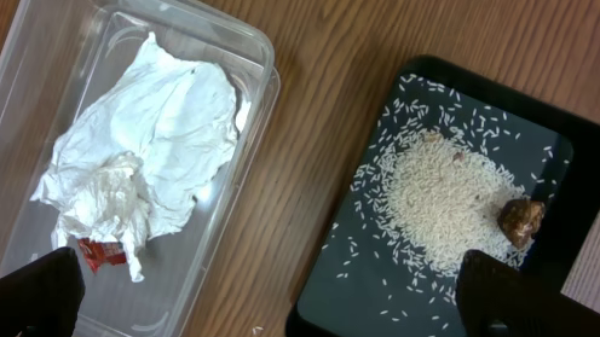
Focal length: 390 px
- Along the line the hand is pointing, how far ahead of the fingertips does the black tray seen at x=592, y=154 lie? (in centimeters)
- Estimated 21.8cm.
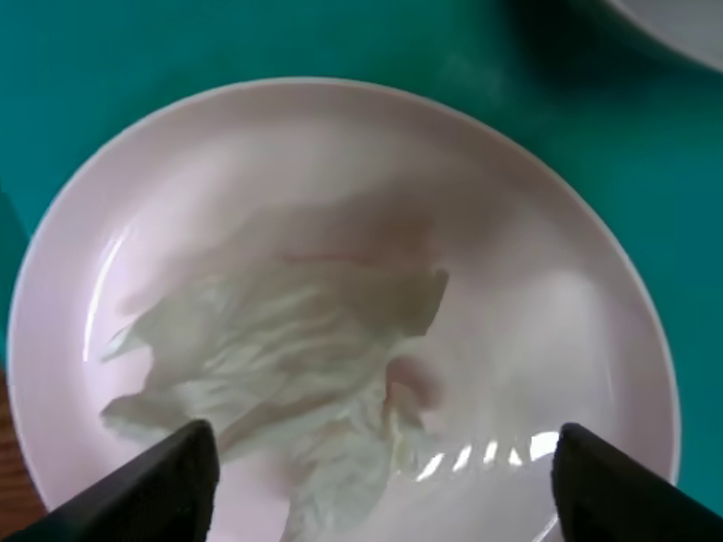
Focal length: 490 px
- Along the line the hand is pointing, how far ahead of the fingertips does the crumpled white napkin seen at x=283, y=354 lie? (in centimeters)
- Estimated 5.2cm.
